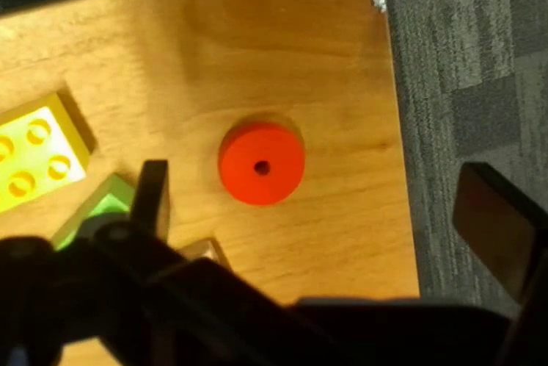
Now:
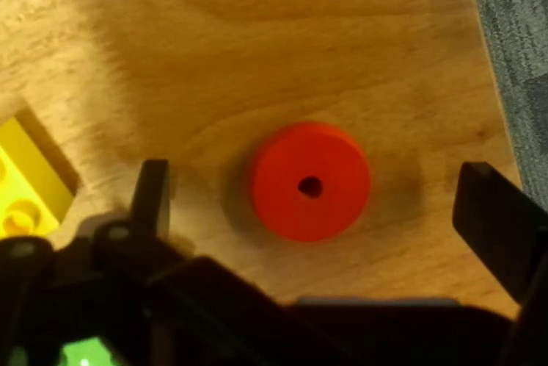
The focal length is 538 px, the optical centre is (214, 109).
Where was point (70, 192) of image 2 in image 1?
[89, 152]
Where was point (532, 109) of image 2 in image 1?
[454, 116]
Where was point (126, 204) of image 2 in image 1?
[129, 168]
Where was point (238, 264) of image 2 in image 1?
[202, 216]
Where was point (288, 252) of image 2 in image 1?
[239, 211]
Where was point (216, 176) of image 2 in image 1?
[196, 152]
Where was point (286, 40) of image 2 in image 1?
[259, 63]
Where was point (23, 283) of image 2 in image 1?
on the gripper
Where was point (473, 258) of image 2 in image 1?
[366, 229]
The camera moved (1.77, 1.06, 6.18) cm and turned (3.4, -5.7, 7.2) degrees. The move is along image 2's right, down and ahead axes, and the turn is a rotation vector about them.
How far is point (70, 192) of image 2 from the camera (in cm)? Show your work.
Same point in image 1: (89, 152)
Lens distortion: small
With the camera's turn undone = (89, 152) rotated by (-3.4, 5.7, -7.2) degrees = (152, 195)
Disparity in x = 152 - 70 = 82 px
Pixels from centre = 152 - 214 = -62 px
Depth = (focal length * move right - pixels from centre * move ahead) / disparity = (538 * 1.77 - (-62) * 6.18) / 82 = (952.26 - (-383.16)) / 82 = 1335.42 / 82 = 16.3 cm
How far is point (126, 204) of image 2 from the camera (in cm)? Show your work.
Same point in image 1: (129, 168)
Lens distortion: small
With the camera's turn undone = (129, 168) rotated by (-3.4, 5.7, -7.2) degrees = (193, 207)
Disparity in x = 193 - 126 = 67 px
Pixels from centre = 193 - 214 = -21 px
Depth = (focal length * move right - pixels from centre * move ahead) / disparity = (538 * 1.77 - (-21) * 6.18) / 67 = (952.26 - (-129.78)) / 67 = 1082.04 / 67 = 16.1 cm
